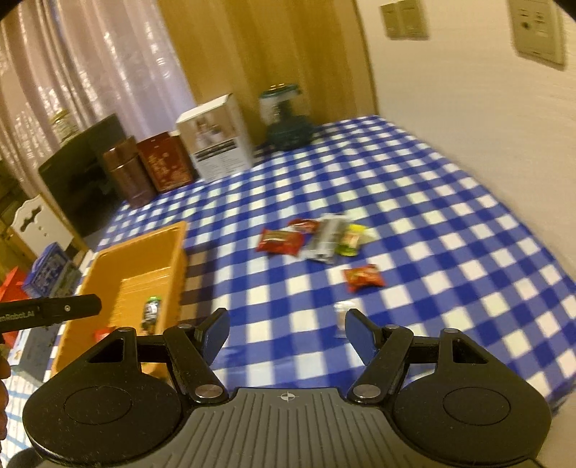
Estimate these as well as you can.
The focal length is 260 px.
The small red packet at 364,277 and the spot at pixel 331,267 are 58 mm apart.
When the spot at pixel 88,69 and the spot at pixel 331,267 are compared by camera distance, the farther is the spot at pixel 88,69.
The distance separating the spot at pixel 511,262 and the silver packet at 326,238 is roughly 261 mm.
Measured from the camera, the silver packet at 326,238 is 360 mm away.
